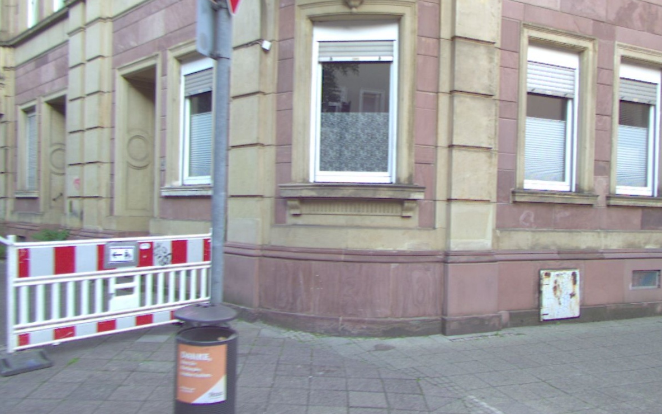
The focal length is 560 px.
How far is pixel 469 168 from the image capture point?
6488 millimetres

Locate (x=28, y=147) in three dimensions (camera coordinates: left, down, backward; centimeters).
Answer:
(724, -137, -1333)

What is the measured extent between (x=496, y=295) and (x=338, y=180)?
7.50 feet

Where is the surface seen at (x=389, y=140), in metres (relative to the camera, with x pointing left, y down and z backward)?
(-0.69, -0.76, -6.54)

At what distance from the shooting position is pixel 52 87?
38.8 ft

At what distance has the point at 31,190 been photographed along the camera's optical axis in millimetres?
12534

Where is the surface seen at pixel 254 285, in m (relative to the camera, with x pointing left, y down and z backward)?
(0.92, 0.90, -6.64)

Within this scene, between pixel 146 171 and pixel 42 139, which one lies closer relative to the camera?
pixel 146 171

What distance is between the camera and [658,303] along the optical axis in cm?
782

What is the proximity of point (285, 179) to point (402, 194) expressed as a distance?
1.43 meters

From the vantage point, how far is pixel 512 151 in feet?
22.8

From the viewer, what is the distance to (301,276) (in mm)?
6350

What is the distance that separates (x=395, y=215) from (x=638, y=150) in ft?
14.4

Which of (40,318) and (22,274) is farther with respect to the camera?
(40,318)

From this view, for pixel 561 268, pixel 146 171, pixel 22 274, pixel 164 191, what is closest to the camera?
pixel 22 274

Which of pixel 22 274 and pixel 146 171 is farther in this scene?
pixel 146 171

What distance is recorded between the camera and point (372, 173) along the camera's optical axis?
6.63 meters

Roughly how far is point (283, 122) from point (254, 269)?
5.66ft

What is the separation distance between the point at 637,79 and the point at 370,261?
16.2ft

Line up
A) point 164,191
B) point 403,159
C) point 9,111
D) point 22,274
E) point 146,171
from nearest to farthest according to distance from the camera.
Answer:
point 22,274
point 403,159
point 164,191
point 146,171
point 9,111

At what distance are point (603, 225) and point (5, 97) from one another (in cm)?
1347

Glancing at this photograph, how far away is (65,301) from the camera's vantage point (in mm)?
7533

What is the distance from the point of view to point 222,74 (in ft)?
10.8
